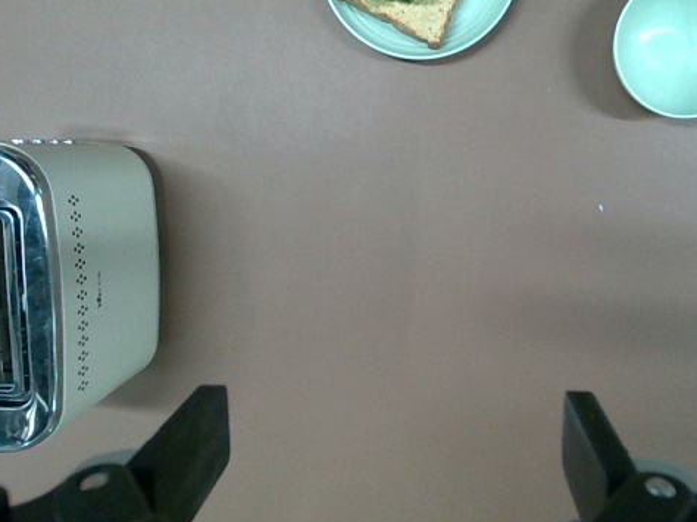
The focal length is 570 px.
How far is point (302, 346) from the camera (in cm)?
62.4
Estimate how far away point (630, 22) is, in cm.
54.7
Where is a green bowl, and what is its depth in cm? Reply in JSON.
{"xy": [687, 34], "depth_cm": 56.0}
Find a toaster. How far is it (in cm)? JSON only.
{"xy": [56, 213], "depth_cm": 45.6}
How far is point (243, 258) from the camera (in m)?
0.616
